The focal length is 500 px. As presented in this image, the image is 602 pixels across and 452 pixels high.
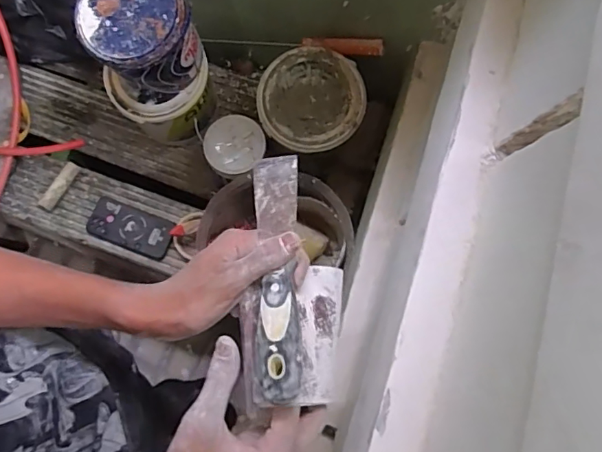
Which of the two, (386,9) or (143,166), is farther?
(143,166)

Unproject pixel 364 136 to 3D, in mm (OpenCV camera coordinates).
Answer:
(122, -183, 1012)

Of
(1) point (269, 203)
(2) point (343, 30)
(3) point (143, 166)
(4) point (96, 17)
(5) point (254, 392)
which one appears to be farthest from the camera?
(3) point (143, 166)

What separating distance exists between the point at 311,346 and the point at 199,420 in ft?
0.306

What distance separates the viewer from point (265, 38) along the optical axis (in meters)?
0.889

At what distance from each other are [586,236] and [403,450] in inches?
10.16

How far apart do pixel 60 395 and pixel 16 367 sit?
0.140 feet

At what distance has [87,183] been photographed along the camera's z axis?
965mm

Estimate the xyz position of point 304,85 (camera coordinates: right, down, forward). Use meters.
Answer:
(0.002, -0.238, 0.830)

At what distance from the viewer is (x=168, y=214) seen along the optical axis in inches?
38.14

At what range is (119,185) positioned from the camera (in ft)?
3.193

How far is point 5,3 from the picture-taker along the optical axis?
0.836 meters

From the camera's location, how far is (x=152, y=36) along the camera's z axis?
0.640 m

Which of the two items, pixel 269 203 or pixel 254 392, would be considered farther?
pixel 269 203

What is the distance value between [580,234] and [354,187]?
0.782 meters

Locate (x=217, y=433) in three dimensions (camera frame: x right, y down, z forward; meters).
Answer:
(-0.059, 0.138, 0.350)

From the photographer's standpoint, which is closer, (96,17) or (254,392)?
(254,392)

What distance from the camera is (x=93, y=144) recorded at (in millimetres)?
978

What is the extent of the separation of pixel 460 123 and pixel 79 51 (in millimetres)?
806

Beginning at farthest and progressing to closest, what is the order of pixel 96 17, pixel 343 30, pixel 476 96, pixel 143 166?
pixel 143 166
pixel 343 30
pixel 96 17
pixel 476 96

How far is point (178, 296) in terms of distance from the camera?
37.2cm

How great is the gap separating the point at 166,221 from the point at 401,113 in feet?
1.589

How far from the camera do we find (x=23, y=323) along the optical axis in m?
0.400
